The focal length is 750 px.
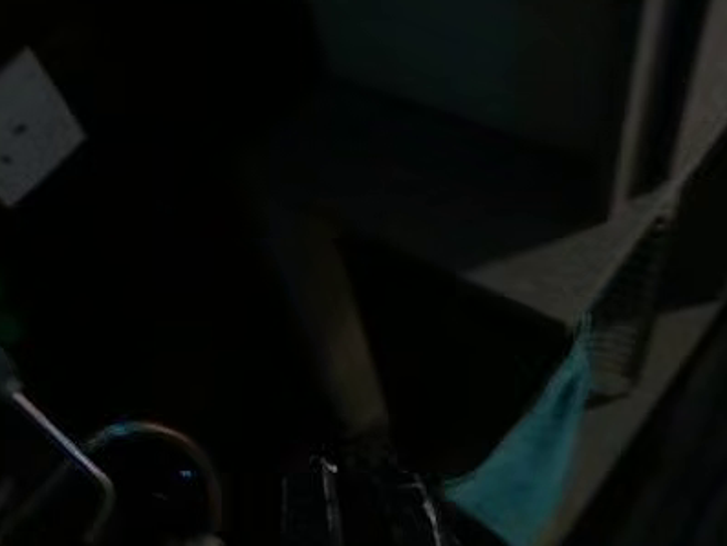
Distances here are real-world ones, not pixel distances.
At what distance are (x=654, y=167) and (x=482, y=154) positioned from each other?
12.7cm

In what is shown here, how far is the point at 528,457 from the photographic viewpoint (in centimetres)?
59.2

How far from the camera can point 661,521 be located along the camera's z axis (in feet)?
3.597

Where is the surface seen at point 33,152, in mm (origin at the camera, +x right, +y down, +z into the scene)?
(-226, -83, 491)

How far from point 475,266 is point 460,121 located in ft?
0.499

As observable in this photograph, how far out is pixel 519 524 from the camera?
0.634 meters

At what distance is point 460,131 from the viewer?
628 mm

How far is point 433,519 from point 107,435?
1.844ft

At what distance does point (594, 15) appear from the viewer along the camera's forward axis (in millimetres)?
471

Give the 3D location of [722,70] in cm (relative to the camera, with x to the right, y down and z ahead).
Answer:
(23.7, -13.4, 52.5)

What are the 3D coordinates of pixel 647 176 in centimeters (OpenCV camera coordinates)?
(19.8, -6.7, 54.6)

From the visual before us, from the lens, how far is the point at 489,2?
1.691 ft

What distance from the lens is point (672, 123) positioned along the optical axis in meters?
0.515

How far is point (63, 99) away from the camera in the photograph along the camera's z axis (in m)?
0.496

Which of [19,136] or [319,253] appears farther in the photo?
[319,253]

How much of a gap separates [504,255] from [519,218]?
0.116 feet

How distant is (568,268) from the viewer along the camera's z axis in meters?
0.524

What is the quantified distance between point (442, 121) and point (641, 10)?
0.743 feet

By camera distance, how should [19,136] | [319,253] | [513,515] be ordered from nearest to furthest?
[19,136], [513,515], [319,253]

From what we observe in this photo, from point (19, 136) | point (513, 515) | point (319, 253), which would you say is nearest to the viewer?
point (19, 136)

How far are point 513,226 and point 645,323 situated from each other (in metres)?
0.490

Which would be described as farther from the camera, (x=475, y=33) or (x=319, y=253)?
(x=319, y=253)
